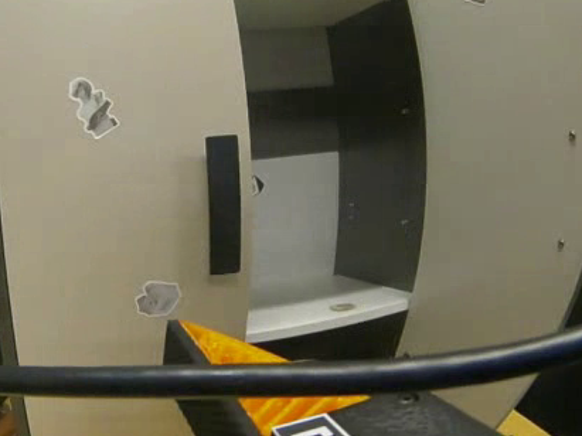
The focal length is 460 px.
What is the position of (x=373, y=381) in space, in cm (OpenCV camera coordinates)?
(1.5, 2.7, 6.5)

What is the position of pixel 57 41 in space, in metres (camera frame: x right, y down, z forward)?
(-0.208, -0.187, 0.347)

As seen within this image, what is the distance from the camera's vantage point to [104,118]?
383 millimetres

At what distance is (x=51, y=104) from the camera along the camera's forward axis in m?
0.36

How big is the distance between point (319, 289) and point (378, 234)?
0.13 m

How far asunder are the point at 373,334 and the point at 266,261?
248 mm

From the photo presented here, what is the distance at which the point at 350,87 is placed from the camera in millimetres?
724

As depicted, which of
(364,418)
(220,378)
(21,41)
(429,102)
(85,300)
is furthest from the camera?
(429,102)

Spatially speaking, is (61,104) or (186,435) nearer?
(61,104)

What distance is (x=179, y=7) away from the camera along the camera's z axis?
0.39 meters

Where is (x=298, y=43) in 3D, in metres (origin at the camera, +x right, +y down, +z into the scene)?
(0.031, -0.326, 0.734)

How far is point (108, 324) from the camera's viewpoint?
0.44m

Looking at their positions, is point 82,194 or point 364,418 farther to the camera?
point 82,194

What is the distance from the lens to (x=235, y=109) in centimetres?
43.1

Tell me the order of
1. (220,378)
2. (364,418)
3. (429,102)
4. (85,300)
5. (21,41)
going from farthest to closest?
(429,102) → (85,300) → (21,41) → (364,418) → (220,378)

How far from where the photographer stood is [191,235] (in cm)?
44.5

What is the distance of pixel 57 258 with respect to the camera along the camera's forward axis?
40.2 cm

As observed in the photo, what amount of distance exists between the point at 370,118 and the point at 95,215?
457mm

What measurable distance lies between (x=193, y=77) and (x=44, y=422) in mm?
498

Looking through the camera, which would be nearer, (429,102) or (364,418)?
(364,418)

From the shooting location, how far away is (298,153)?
781 mm

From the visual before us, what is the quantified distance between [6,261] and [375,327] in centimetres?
52.8

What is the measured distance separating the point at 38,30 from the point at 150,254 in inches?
10.82
